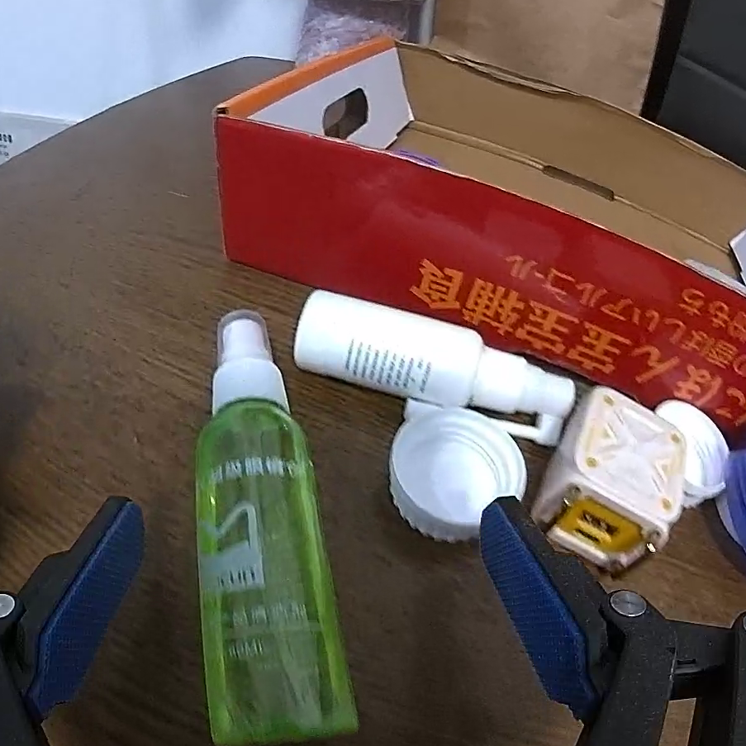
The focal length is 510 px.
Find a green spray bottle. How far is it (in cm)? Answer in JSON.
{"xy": [267, 570], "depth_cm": 10.0}
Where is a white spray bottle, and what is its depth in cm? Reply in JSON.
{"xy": [403, 351], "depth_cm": 15.7}
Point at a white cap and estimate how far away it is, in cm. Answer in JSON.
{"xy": [453, 479], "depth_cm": 13.6}
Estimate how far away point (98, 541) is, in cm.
8.6
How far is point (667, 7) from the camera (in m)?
0.27
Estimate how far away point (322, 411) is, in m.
0.17
